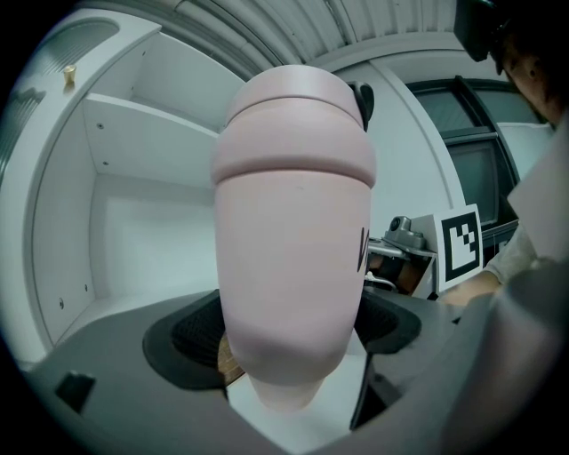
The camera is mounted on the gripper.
Depth of point [181, 235] from the viewer?
=> Around 331 millimeters.
Who's closer to the camera, point [246, 328] or point [376, 118]?
=> Point [246, 328].
closer to camera: point [236, 306] or point [372, 226]?
=> Point [236, 306].
what is distance between point [181, 235] and point [276, 223]
=> Around 411 millimeters.
Say whether point [396, 205] is located less than 900 millimeters from the camera that shot this. True or false?
=> True.
Any idea how far point [376, 118] is from point [372, 226]?
=> Around 707 millimeters.
